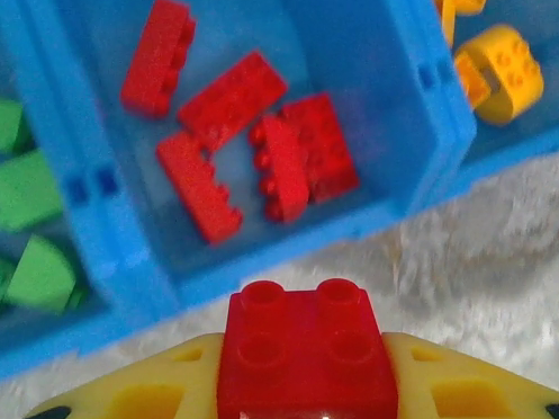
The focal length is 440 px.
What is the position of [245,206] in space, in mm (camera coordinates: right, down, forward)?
(-21, -2, 282)

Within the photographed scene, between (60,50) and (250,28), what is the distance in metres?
0.154

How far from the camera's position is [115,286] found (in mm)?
171

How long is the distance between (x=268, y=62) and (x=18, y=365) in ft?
0.677

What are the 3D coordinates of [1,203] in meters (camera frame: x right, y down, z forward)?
(-0.138, -0.003, 0.223)

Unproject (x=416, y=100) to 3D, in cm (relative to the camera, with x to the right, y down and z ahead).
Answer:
(6.3, -5.0, 19.7)

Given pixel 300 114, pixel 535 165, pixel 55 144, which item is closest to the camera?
pixel 55 144

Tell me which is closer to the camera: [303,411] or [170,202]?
[303,411]

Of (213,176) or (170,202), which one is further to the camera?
(170,202)

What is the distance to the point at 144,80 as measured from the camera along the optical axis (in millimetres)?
242

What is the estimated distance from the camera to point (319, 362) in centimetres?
7.2

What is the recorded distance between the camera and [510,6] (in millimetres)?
293

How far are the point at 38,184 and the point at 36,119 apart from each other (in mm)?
80

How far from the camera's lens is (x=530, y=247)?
1.104ft

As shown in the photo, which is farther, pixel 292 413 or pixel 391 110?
pixel 391 110

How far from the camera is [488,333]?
32.5 cm

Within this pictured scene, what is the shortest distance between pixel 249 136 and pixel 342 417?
213 mm

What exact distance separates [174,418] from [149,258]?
0.109 meters

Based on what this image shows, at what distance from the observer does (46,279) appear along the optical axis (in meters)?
0.226

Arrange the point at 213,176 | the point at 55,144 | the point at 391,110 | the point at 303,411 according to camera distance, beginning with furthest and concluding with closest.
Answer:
the point at 213,176 > the point at 391,110 > the point at 55,144 > the point at 303,411

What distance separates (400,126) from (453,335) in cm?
18.1

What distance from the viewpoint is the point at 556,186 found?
344mm

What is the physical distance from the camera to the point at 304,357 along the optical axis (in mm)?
74
